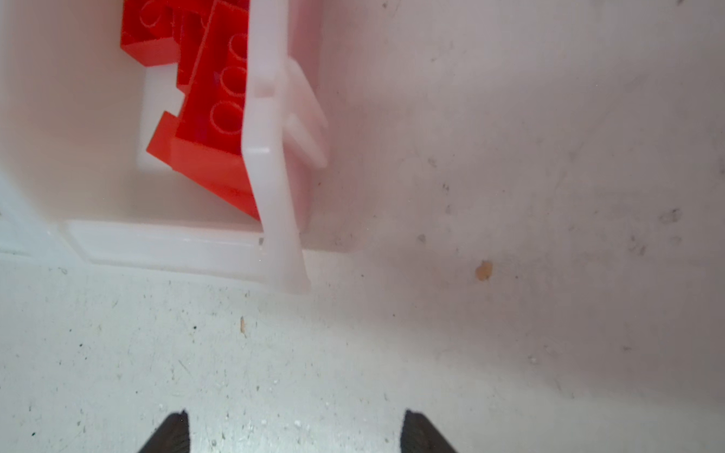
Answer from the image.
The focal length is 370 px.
distance from camera to point (4, 271) (centimeters) ... 19.2
point (270, 177) vs point (364, 86) nearer ... point (270, 177)
real distance point (61, 402) to point (408, 145) (centimeters) ... 22.9
